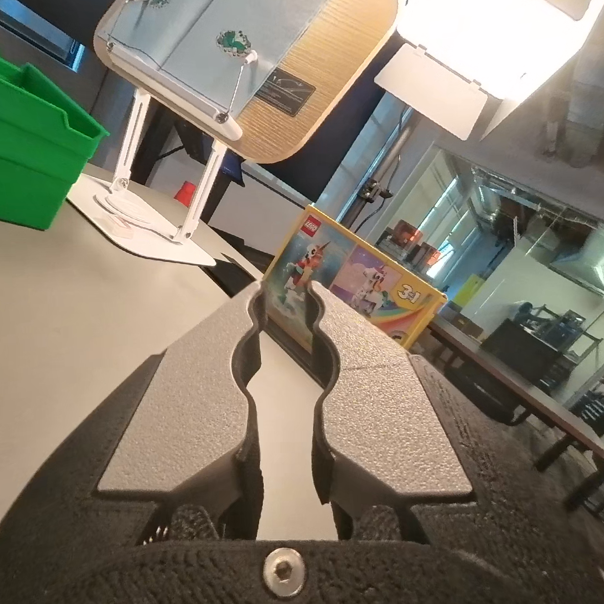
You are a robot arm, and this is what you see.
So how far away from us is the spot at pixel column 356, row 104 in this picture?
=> ~208.7cm
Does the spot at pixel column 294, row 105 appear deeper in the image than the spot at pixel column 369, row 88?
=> no
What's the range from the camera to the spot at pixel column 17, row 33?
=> ~207.0cm
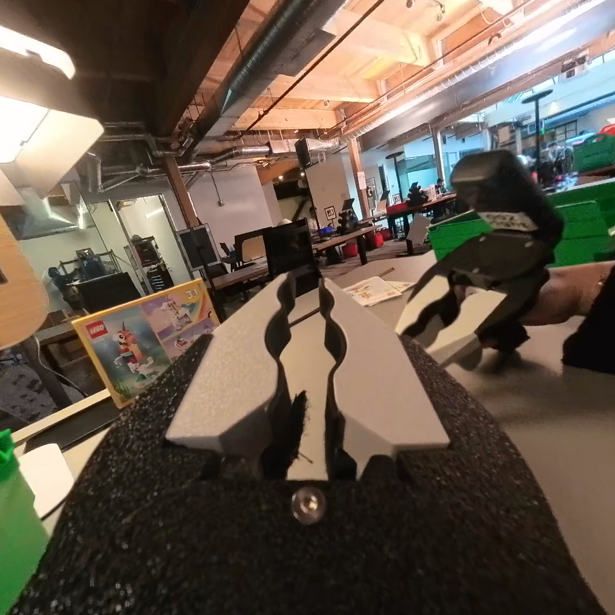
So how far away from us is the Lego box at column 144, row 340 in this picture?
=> ~43.0cm
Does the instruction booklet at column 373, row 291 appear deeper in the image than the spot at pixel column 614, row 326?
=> yes
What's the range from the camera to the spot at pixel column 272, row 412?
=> ~7.1cm
